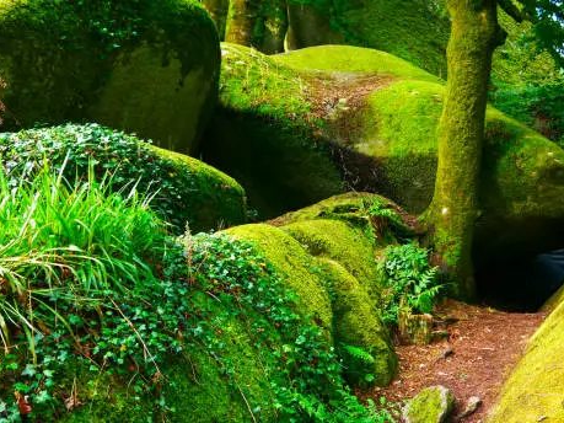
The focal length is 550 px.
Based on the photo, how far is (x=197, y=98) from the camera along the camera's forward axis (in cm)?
860

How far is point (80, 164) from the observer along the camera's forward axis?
535 centimetres

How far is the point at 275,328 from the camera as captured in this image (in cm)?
407

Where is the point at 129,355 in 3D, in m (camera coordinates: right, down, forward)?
(-0.79, 0.75, 2.93)

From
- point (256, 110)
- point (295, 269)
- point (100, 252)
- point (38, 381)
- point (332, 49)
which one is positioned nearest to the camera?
point (38, 381)

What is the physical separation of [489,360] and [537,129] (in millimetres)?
9362

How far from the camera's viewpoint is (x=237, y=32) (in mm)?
12393

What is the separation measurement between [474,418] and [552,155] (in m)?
5.46

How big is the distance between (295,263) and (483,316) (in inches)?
132

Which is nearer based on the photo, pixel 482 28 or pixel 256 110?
pixel 482 28

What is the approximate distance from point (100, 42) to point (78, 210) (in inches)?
197

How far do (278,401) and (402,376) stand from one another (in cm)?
216

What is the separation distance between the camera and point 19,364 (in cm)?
257

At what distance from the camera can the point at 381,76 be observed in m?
10.8

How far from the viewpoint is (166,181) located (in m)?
5.89

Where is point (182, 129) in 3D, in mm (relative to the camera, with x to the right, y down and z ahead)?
(-1504, -1240, 8463)

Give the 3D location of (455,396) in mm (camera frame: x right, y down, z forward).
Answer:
(1481, 1581, 4640)

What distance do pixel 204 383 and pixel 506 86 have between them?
569 inches

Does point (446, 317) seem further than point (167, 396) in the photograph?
Yes

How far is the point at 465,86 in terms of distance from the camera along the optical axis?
7.57m

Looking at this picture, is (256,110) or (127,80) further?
(256,110)

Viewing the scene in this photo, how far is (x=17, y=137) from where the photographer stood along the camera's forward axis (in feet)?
18.5

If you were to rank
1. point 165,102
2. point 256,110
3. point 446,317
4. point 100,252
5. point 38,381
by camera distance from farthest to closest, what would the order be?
1. point 256,110
2. point 165,102
3. point 446,317
4. point 100,252
5. point 38,381
